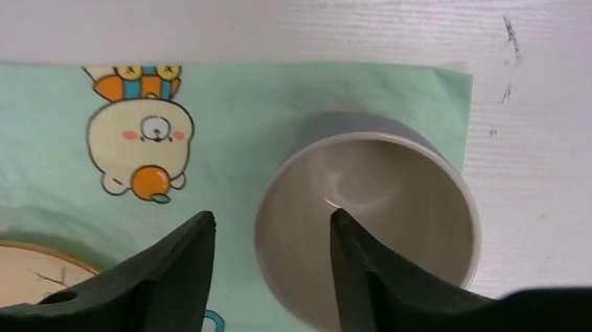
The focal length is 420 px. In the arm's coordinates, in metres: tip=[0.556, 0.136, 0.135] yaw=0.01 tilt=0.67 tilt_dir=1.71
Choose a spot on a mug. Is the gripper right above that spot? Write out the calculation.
Mug: at (389, 191)
Going straight down, the gripper lands at: (275, 208)
Error right in the image ≈ 0.055 m
Error up in the image ≈ -0.018 m (measured in the arm's xy plane; from this camera angle, the point appears above the landing spot)
Image right, in the arm's axes = (cos(yaw), sin(yaw)) = (cos(0.01), sin(0.01)) = (1.000, 0.010)
Image up, in the arm's axes = (-sin(yaw), cos(yaw)) = (-0.010, 1.000)
Move = error right × image right + error up × image up = 0.055 × (1.000, 0.010) + (-0.018) × (-0.010, 1.000) = (0.055, -0.017) m
Target = tip + move = (0.556, 0.136) + (0.055, -0.017) = (0.611, 0.119) m
Length of the move = √(0.055² + (-0.017)²) = 0.058 m
Lined up (within 0.02 m)? 0.058 ≥ 0.02, so no
